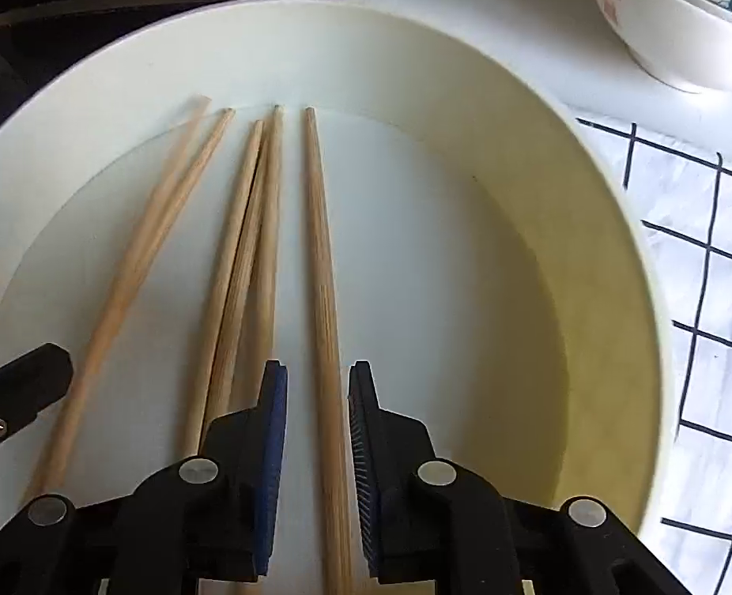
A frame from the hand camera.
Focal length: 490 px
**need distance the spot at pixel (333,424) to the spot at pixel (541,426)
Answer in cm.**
approx 7.0 centimetres

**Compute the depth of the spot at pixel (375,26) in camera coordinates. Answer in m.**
The depth is 0.159 metres.

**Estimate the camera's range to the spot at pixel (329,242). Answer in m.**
Looks like 0.185 metres.

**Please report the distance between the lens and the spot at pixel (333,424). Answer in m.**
It's roughly 0.159 metres from the lens.

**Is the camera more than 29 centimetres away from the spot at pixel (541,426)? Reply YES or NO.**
NO.

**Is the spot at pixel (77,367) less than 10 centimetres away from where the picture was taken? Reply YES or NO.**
NO.

